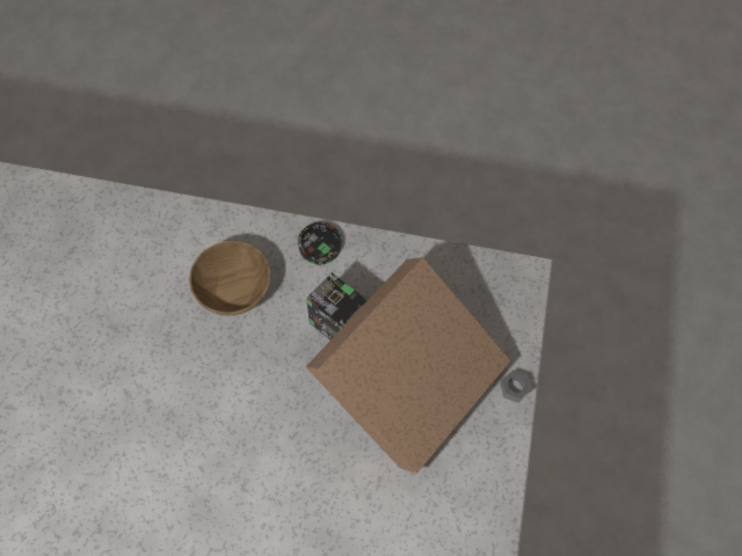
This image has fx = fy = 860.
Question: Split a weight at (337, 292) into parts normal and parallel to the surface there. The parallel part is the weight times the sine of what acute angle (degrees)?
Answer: 0 deg

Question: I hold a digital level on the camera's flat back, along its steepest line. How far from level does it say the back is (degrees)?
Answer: 25 deg

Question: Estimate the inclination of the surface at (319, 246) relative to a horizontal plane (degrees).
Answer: 0 deg

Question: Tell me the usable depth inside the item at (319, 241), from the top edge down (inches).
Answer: 0.4in

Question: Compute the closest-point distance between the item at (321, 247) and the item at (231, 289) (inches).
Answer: 2.2in

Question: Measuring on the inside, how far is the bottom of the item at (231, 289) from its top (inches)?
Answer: 1.8in

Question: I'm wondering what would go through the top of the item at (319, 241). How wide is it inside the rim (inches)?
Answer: 1.9in

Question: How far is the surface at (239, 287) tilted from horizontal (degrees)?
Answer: 0 deg

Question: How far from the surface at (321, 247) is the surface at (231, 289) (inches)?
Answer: 5.1in

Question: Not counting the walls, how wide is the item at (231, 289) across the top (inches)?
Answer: 3.7in

